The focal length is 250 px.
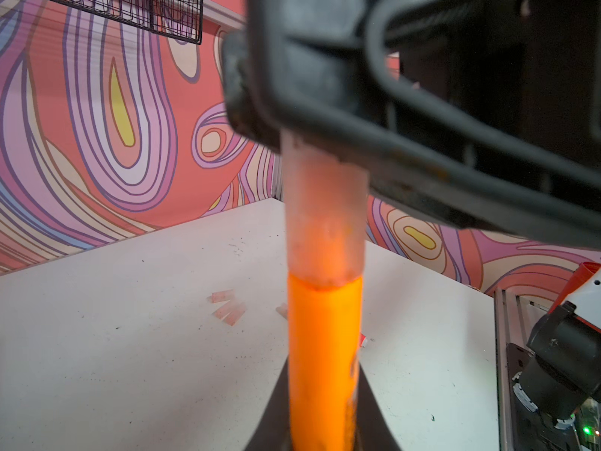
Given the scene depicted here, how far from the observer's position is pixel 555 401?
30.1cm

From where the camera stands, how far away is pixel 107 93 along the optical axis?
1.643 ft

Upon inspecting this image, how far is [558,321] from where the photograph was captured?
290 millimetres

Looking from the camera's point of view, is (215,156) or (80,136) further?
(215,156)

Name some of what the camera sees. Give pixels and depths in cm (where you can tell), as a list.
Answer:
- desk (113, 351): 34.9 cm
- cap (323, 211)
- pen (323, 343)

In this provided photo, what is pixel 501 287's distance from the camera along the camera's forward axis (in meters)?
0.595

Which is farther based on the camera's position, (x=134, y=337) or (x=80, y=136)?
(x=80, y=136)

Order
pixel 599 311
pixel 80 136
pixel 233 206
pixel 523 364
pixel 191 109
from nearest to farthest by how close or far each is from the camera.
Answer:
pixel 599 311 → pixel 523 364 → pixel 80 136 → pixel 191 109 → pixel 233 206

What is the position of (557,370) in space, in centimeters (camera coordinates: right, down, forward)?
(32.5, 17.2, 29.5)

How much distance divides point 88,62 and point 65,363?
45.2 cm

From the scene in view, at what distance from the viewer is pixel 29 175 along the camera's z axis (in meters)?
0.460

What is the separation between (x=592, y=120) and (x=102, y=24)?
656 millimetres

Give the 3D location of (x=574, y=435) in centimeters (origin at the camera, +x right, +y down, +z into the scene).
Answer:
(35.8, 25.6, 30.5)

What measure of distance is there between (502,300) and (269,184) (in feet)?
2.465

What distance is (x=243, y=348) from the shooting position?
37.4 centimetres

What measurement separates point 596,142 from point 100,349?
1.538 ft

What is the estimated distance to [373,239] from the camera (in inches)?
30.22

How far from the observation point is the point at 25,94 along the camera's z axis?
42.7cm
